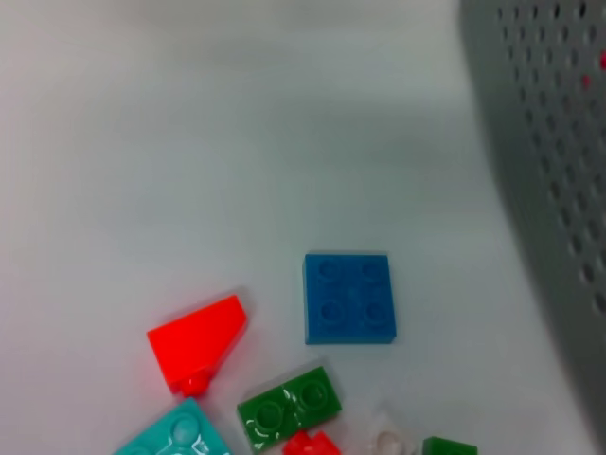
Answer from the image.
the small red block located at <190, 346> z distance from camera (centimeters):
18
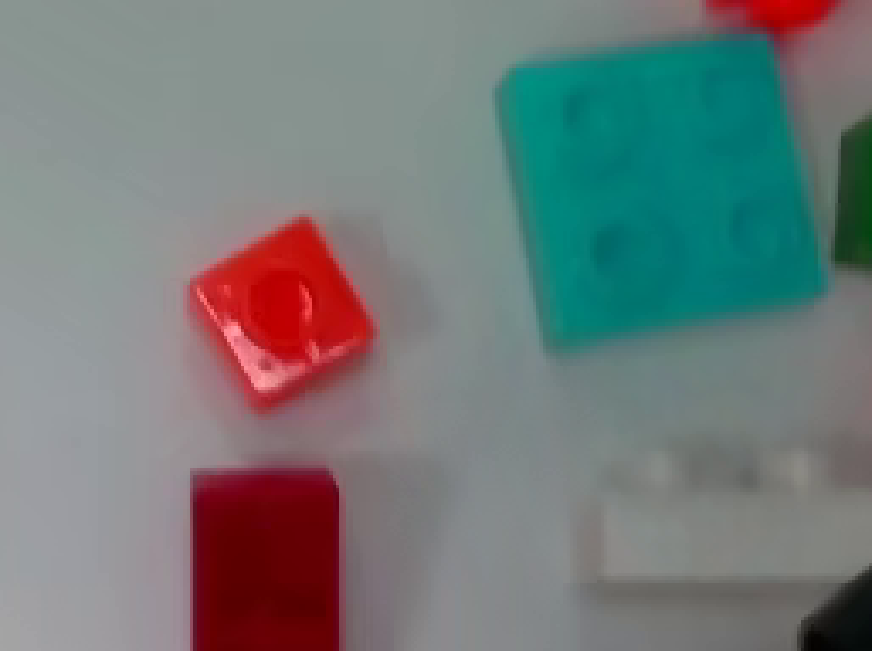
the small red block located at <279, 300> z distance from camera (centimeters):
22
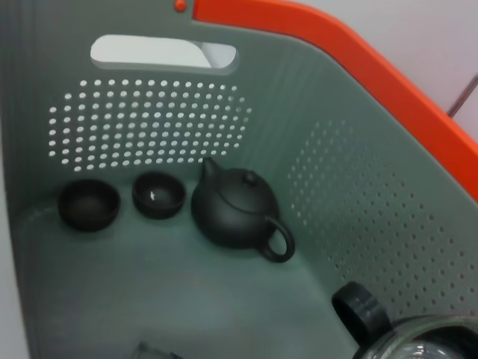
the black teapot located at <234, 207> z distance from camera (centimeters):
39
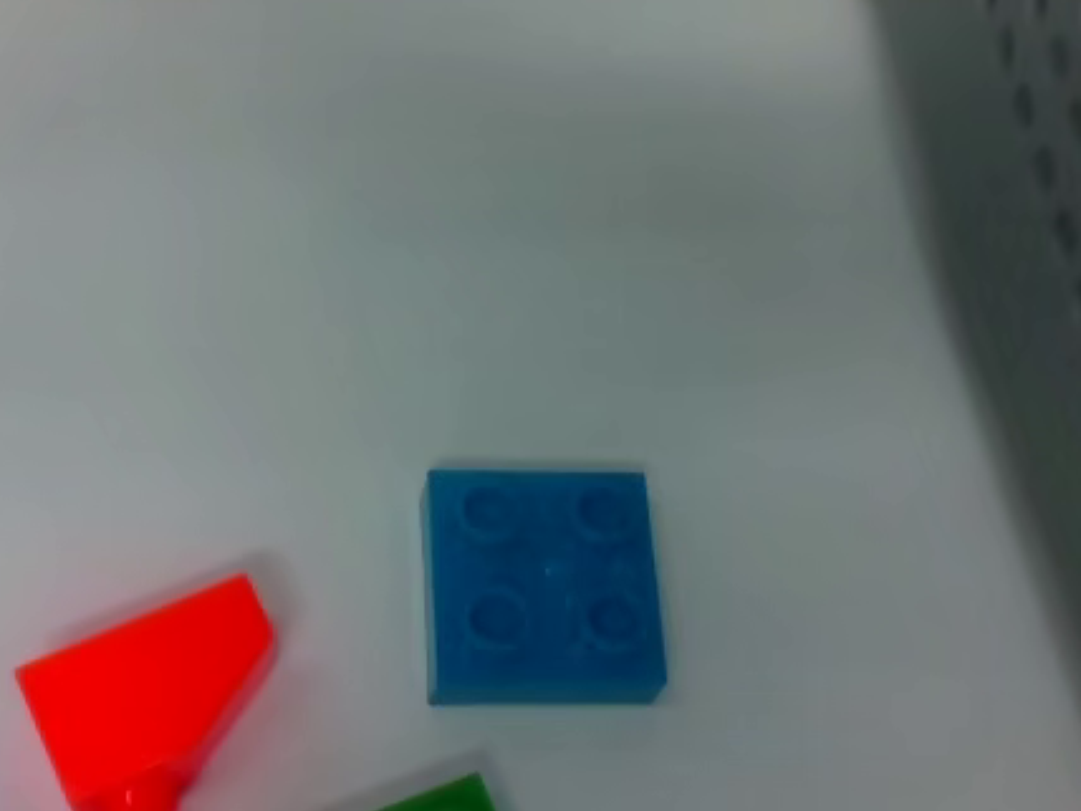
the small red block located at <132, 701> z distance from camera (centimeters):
19
